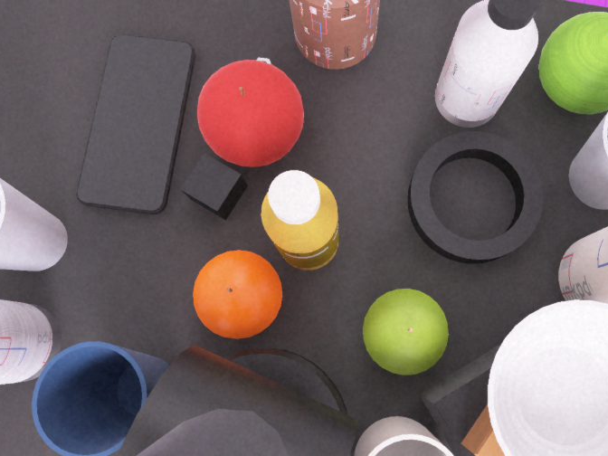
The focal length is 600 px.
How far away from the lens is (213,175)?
47.8 cm

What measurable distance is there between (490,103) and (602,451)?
0.260 m

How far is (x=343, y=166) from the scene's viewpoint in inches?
20.01

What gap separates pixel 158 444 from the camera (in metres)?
0.260

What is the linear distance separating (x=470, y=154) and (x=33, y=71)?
0.388 m

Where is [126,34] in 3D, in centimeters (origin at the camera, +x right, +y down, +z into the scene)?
(-15.5, -17.0, 53.6)

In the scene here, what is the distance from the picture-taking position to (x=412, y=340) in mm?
419

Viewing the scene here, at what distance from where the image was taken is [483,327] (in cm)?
47.4

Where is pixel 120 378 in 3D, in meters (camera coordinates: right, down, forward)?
(-0.144, 0.119, 0.482)

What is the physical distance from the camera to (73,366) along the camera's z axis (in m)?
0.407

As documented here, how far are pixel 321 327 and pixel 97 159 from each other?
23.5 centimetres

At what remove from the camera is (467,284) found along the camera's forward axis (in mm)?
482

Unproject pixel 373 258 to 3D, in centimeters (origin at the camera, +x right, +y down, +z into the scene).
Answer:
(5.7, 2.5, 49.1)

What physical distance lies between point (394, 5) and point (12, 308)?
399mm

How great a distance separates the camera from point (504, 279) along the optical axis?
18.92 inches

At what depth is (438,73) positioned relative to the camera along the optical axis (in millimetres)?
519
